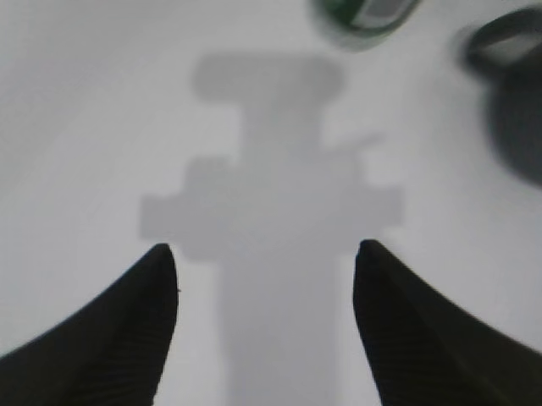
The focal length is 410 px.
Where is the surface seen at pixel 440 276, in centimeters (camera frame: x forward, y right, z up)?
(23.8, 9.5, -5.0)

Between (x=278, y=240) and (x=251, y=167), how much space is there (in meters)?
0.043

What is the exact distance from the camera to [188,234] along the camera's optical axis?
222 millimetres

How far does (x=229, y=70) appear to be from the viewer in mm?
233

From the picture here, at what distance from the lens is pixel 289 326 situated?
22.5cm

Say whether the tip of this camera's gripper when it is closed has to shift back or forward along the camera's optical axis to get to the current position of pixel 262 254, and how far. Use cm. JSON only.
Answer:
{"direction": "forward", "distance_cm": 10.5}

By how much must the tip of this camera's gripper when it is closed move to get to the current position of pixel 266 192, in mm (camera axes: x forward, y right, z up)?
(108, -2, 23)

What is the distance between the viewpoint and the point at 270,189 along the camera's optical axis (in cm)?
23.0

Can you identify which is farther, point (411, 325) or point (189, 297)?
point (189, 297)

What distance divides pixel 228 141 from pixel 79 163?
7.9cm

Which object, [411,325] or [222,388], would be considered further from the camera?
[222,388]

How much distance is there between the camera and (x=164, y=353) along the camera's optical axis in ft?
0.352

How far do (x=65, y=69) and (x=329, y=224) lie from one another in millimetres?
165

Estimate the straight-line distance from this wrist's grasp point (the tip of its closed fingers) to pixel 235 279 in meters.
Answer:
0.107

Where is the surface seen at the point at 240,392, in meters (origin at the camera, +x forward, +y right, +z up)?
(0.218, -0.017, -0.107)

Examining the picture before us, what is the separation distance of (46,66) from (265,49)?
118 mm

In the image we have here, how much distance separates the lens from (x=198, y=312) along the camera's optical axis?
0.219 meters

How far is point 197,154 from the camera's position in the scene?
227 millimetres

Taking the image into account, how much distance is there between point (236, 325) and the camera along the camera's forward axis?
22.1 cm

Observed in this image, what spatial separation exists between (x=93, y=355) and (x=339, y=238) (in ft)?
0.581

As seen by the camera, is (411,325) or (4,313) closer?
(411,325)

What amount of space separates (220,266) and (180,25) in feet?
0.443

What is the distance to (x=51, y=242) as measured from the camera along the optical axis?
0.214m

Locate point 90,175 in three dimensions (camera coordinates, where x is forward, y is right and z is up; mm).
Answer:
(219, -96, 6)

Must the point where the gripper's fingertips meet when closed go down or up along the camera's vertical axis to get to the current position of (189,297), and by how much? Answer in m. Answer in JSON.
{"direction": "down", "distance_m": 0.032}
